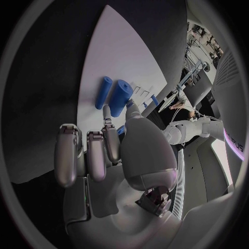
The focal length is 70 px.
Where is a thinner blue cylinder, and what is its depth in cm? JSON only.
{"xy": [103, 93], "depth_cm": 10.0}
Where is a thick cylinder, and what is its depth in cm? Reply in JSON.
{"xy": [120, 97], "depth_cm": 11.8}
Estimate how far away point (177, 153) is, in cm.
222.0
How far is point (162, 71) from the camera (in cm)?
17.9
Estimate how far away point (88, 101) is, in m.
0.112
